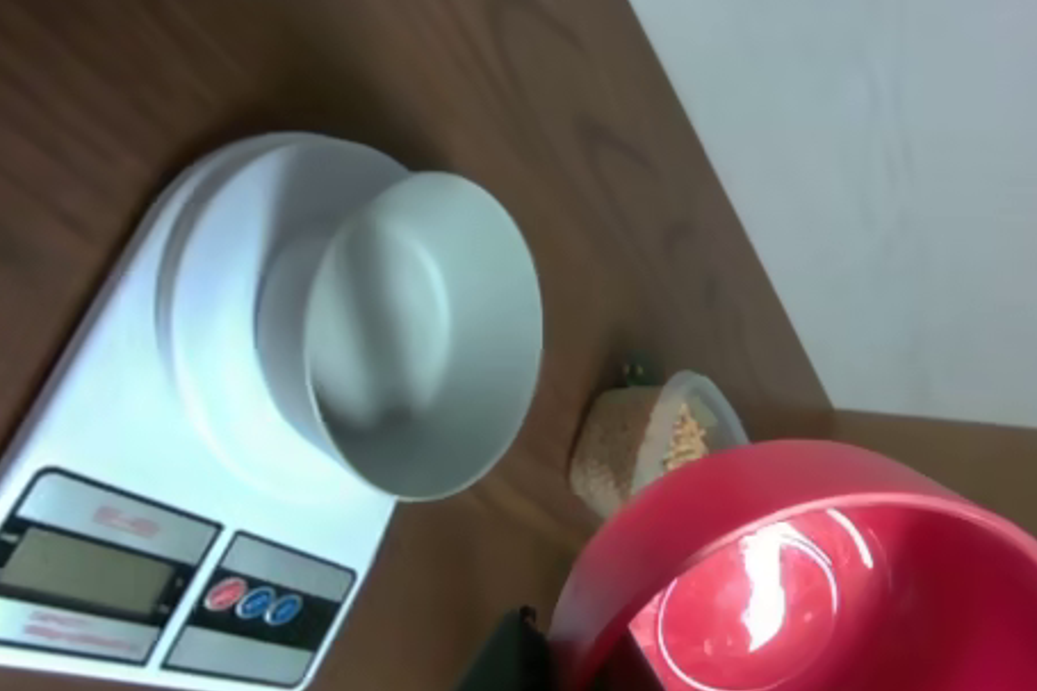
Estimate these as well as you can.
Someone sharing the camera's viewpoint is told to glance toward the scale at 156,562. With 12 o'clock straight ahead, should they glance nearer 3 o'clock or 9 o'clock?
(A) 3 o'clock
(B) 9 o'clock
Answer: B
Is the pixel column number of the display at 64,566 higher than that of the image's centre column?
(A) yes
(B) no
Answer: B
